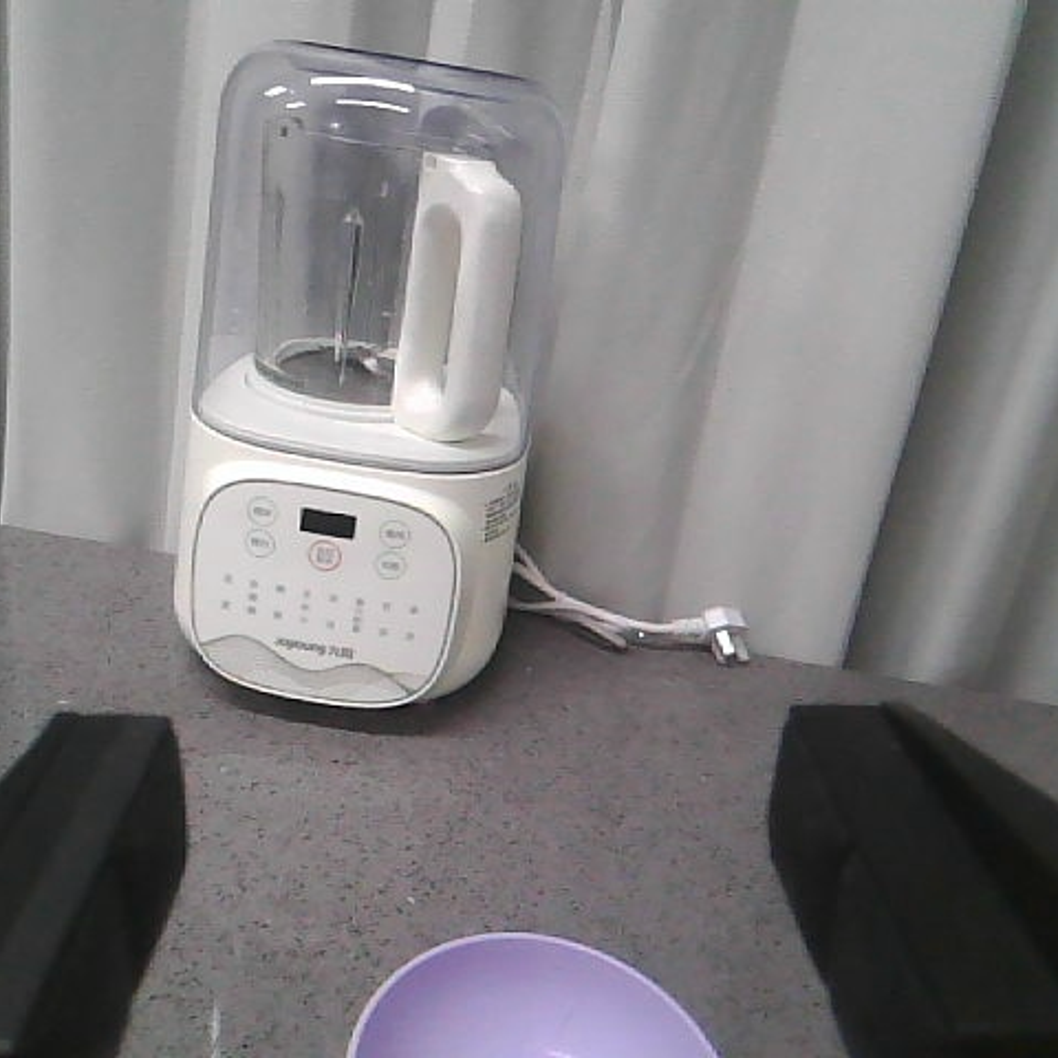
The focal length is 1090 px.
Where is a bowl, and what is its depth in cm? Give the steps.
Position in the image: (492, 992)
Edges: (373, 995), (666, 995)
Size in pixels = 666 - 373 = 293 px
Actual size ~ 11.1 cm
Depth = focal length * actual size / size in pixels = 1090 * 11.1 / 293 = 41.3 cm
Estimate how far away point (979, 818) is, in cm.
9.0
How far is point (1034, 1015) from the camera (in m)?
0.07
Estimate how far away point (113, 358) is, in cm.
78.3
